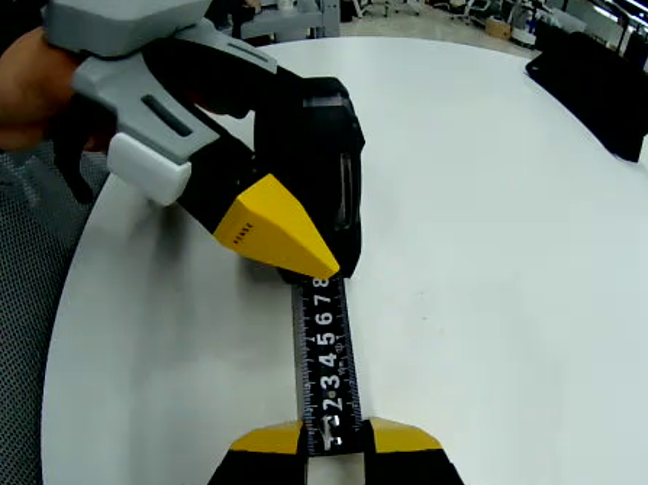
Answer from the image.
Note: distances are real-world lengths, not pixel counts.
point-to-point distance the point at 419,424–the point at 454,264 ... 90 millimeters
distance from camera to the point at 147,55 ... 111 millimeters
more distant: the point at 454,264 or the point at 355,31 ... the point at 355,31
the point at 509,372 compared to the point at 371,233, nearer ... the point at 509,372
